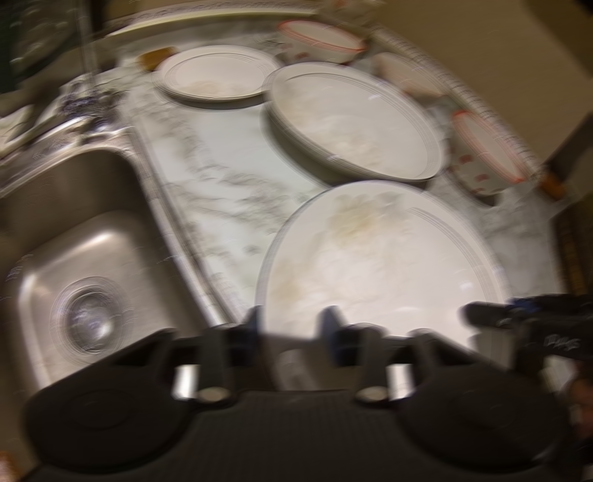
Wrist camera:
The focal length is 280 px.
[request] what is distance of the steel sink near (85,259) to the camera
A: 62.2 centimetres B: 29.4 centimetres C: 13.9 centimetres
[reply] B
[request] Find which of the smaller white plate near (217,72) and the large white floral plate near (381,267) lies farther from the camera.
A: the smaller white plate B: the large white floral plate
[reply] A
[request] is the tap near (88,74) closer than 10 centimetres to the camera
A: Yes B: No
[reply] B
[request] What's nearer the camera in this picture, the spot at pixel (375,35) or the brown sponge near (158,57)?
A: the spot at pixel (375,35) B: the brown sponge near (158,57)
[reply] B
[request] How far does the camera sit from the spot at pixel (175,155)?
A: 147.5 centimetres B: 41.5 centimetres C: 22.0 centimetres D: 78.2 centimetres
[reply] C
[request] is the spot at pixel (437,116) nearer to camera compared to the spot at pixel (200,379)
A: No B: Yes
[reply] A
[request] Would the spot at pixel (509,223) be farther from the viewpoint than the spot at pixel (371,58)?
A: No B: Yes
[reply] A
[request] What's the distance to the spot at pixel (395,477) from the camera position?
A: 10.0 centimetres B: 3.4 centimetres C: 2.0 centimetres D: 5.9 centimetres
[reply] B
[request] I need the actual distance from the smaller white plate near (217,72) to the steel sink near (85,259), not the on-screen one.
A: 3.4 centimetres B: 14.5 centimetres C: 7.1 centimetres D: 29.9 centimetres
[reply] D
